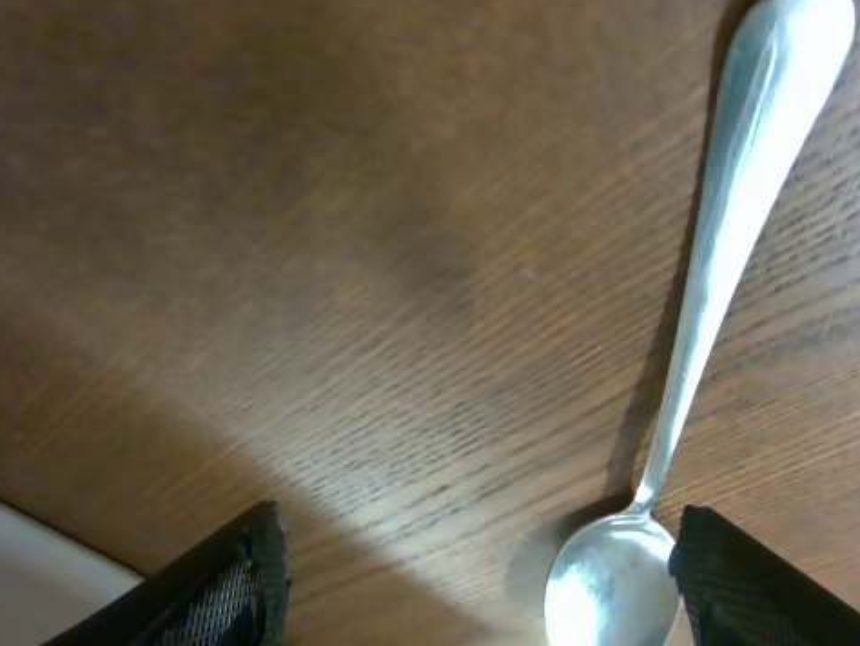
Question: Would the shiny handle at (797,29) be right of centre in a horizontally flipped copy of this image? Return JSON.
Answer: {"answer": "no"}

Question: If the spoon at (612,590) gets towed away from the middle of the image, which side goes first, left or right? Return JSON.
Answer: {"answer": "right"}

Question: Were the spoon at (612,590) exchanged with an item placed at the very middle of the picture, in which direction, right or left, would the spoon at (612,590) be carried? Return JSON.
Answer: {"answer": "left"}

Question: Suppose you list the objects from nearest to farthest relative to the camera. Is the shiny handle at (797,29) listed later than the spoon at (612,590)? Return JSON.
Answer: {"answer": "no"}

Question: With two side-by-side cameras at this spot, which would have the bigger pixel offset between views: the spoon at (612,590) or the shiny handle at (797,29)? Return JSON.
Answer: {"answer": "the shiny handle"}

